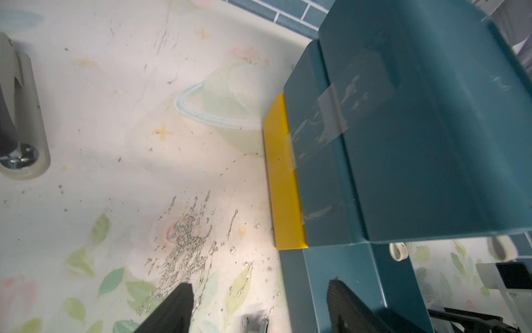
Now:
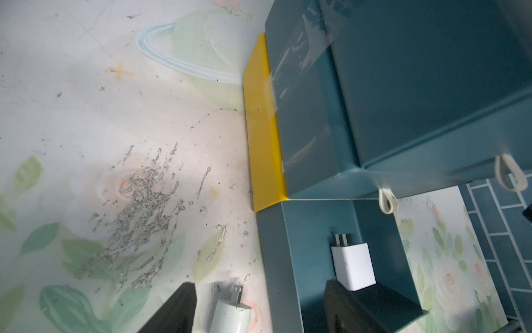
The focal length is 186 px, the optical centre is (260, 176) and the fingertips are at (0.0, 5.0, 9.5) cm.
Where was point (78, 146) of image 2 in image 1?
[135, 201]
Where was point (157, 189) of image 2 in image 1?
[195, 233]
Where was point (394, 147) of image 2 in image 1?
[398, 238]
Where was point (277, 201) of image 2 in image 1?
[298, 248]
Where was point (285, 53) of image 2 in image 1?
[303, 123]
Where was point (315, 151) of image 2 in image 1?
[331, 217]
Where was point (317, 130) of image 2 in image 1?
[332, 200]
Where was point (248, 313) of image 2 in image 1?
out of view
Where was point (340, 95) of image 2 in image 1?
[351, 178]
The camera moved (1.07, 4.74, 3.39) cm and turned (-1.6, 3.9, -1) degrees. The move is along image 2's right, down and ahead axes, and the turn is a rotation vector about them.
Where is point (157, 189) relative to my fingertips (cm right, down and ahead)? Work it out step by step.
Same point in image 1: (195, 233)
Lens distortion: small, but non-square pixels can throw off triangulation
Depth: about 20.0 cm
Right of the camera = (x - centre x) * depth / focal length = (157 - 260) * 20.0 / 186 = -11.1 cm
Down from the camera = (y - centre y) * depth / focal length = (189 - 176) * 20.0 / 186 = 1.4 cm
Offset = (right, down, depth) - fingertips = (-11.1, 1.4, 20.0) - (0.0, 5.0, 9.5) = (-11.1, -3.6, 10.5) cm
Between the fingers? no
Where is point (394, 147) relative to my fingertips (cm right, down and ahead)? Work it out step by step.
Same point in image 1: (398, 238)
Lens distortion: small, but non-square pixels can throw off triangulation
Depth: about 9.0 cm
Right of the camera = (x - centre x) * depth / focal length = (394 - 260) * 9.0 / 186 = 6.5 cm
Down from the camera = (y - centre y) * depth / focal length = (147 - 176) * 9.0 / 186 = -1.4 cm
Offset = (right, down, depth) - fingertips = (6.5, -1.4, 9.0) - (0.0, 5.0, 9.5) = (6.5, -6.4, -0.5) cm
Between the fingers? no
